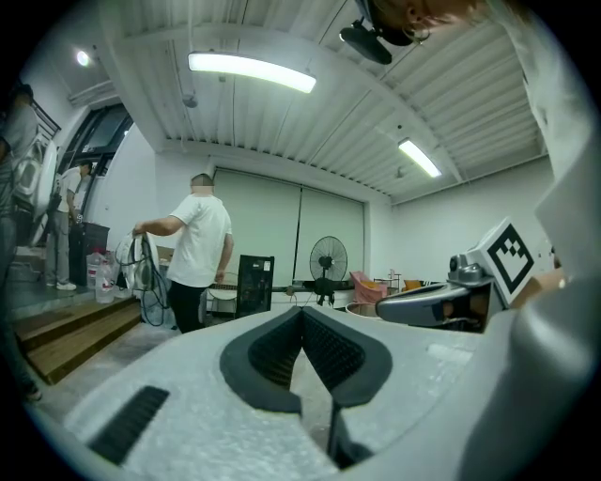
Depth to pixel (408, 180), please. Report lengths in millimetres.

Roughly 2727 mm from the viewpoint.

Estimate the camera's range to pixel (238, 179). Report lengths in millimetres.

Around 2484 mm.

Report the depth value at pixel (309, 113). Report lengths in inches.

The camera is 61.8 in from pixel (309, 113).

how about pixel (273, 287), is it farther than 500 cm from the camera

No

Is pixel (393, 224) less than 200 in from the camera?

Yes

